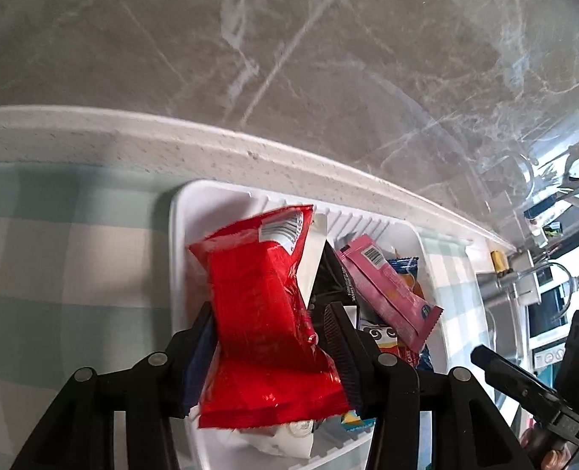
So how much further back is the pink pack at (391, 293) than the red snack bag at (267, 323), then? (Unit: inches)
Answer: 4.4
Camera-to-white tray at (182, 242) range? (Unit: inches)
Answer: 5.4
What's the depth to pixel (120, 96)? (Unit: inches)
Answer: 4.2
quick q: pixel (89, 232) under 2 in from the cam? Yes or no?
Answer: No.
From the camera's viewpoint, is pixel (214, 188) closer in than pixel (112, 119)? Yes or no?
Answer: No.
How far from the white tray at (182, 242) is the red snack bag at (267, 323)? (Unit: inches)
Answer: 2.8
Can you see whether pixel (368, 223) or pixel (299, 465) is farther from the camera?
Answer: pixel (368, 223)
